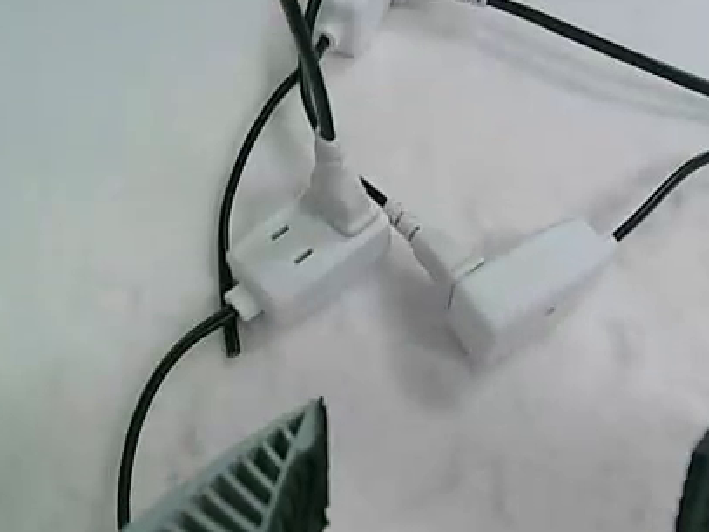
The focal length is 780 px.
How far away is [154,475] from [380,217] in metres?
0.105

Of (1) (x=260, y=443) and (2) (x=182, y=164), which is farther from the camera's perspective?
(2) (x=182, y=164)

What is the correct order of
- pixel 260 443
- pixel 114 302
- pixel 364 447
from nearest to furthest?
pixel 260 443, pixel 364 447, pixel 114 302

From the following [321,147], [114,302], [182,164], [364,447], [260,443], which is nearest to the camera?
[260,443]

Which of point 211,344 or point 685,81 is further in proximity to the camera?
point 685,81

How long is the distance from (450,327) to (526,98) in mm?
103

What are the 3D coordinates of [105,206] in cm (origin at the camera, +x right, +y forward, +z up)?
(-9.0, 28.7, 2.1)

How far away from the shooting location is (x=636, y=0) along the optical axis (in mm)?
325

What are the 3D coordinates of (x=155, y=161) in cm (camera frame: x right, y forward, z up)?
(-7.4, 29.7, 3.9)

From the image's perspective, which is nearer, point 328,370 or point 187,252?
point 328,370

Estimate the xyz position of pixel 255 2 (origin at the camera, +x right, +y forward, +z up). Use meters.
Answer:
(-0.042, 0.337, 0.111)

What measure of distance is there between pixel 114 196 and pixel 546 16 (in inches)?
7.00

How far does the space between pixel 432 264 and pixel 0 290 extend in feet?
0.485

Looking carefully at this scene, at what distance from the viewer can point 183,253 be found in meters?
0.276

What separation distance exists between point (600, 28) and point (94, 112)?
0.203 meters

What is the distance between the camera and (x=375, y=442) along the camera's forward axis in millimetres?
238

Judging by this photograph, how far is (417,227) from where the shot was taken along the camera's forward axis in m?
0.262

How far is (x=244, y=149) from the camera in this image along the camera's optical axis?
29.3 cm

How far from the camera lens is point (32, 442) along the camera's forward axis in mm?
244

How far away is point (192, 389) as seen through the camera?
25.0cm

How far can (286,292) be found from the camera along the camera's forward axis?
0.791 feet

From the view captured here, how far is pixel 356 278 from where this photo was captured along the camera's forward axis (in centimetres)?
26.5

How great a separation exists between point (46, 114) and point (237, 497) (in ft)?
0.822
